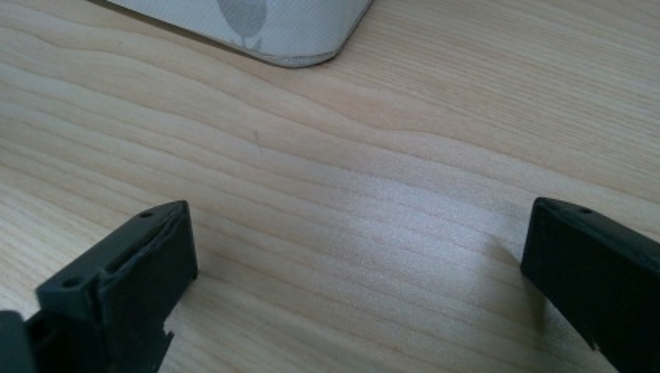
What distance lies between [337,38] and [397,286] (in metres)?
0.087

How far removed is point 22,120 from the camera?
0.119 m

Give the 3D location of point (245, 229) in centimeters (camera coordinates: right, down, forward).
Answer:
(-2.5, 1.3, 10.2)

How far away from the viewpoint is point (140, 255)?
63 mm

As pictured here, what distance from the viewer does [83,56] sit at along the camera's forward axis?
0.436ft

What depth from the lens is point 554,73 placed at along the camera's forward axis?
0.429 ft

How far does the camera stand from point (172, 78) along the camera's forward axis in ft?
0.421

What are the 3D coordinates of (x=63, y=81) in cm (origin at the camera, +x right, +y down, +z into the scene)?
(-10.1, -4.0, 12.7)

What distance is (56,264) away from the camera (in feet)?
0.318

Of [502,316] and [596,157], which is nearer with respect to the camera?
[502,316]

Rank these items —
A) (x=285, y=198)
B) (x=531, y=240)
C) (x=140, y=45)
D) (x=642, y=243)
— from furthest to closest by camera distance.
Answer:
(x=140, y=45)
(x=285, y=198)
(x=531, y=240)
(x=642, y=243)

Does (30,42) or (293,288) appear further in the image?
(30,42)

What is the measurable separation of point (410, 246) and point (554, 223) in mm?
38

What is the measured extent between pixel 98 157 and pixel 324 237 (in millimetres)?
81

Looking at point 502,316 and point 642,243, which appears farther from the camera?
point 502,316

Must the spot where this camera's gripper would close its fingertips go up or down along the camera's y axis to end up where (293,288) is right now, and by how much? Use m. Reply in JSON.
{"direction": "down", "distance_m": 0.020}

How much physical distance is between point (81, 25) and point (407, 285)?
165 mm

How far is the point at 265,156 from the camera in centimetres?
11.3

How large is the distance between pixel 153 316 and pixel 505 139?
11.7 centimetres

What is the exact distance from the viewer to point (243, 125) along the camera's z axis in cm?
11.9

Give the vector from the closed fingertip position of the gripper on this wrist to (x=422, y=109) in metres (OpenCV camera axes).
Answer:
(0.025, -0.037, 0.010)

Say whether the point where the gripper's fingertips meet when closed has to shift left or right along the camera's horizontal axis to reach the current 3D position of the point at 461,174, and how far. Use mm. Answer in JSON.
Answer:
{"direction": "right", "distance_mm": 35}

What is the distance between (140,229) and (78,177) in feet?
0.199

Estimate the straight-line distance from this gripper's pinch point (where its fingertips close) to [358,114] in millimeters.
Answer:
36

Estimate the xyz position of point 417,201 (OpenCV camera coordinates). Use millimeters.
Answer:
(28, 4, 107)

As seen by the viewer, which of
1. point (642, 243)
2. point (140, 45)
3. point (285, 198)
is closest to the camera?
point (642, 243)

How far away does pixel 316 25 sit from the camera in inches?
4.43
